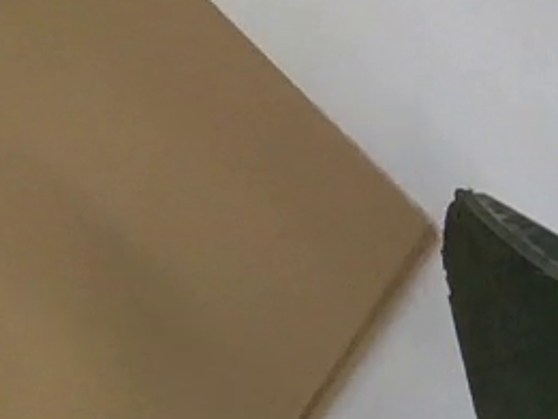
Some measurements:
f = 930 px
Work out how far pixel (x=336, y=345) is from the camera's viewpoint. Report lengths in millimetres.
281 millimetres from the camera.
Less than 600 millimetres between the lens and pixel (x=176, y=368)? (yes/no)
Yes
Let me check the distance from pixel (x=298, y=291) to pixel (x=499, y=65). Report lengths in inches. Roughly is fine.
Looks like 5 inches.
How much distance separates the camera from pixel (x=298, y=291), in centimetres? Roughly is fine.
Somewhere near 28 centimetres.
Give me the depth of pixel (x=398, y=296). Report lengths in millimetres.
About 292 millimetres.
